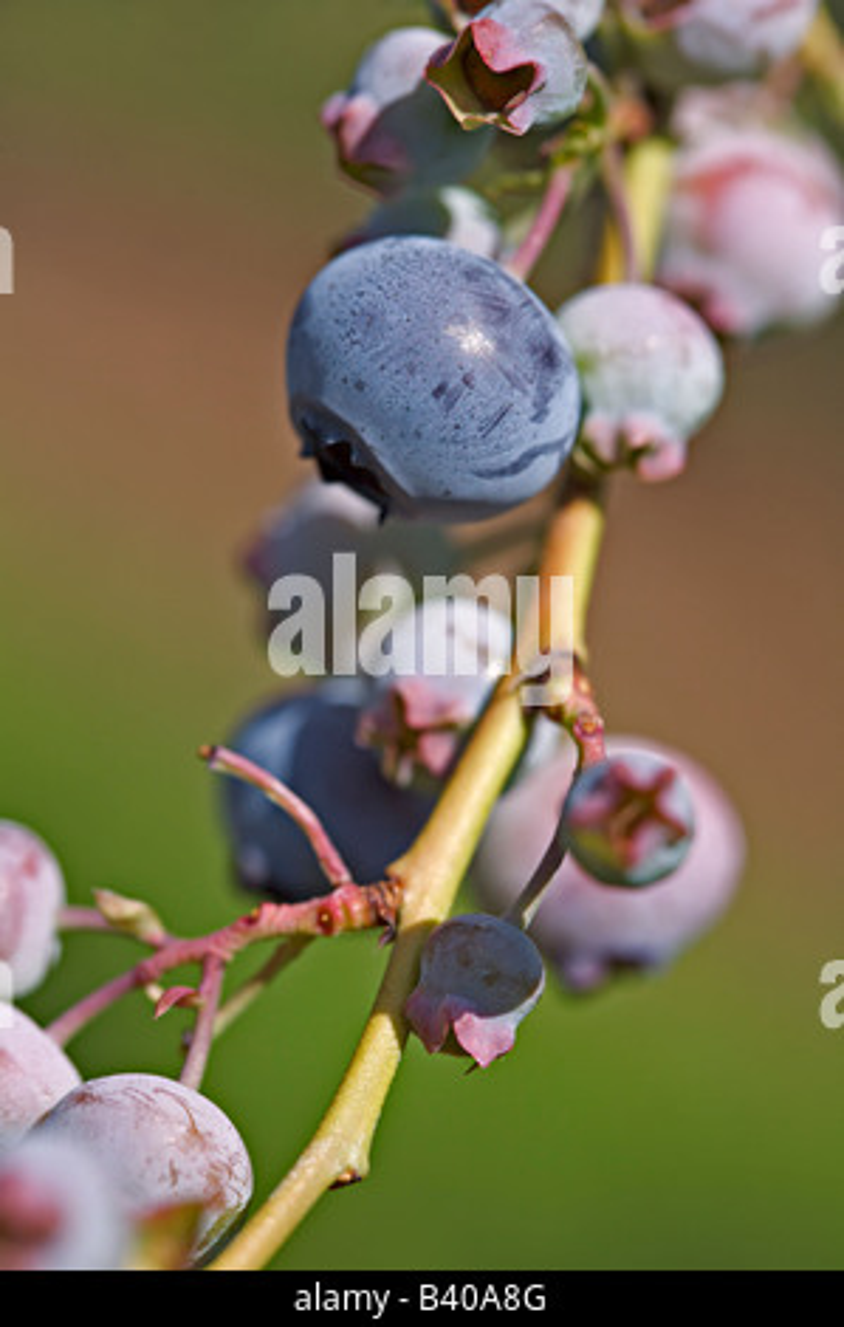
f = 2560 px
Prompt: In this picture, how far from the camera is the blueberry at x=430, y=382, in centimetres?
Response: I'd say 12 cm.

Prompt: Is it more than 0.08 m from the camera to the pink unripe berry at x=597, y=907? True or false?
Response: True.

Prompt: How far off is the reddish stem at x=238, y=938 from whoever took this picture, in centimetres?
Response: 12 cm.

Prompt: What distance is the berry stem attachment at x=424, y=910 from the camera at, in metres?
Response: That's 0.12 m.

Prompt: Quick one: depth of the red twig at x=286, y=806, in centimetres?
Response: It's 12 cm away.

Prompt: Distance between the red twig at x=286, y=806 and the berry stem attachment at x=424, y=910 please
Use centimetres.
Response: 1 cm or so.

